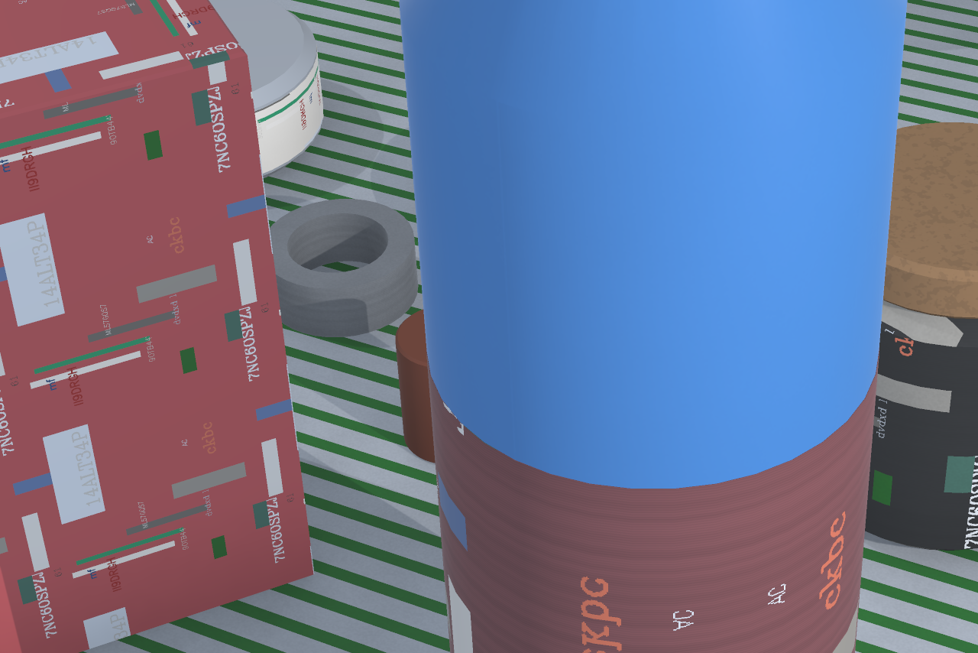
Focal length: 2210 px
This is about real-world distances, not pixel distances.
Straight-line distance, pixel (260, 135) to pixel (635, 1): 16.2 in.
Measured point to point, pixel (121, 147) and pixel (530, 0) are 7.0 in apart.
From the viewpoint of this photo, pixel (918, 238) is 21.9 in away.
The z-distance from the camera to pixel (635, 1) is 13.7 in.
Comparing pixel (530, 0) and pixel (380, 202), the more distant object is pixel (380, 202).
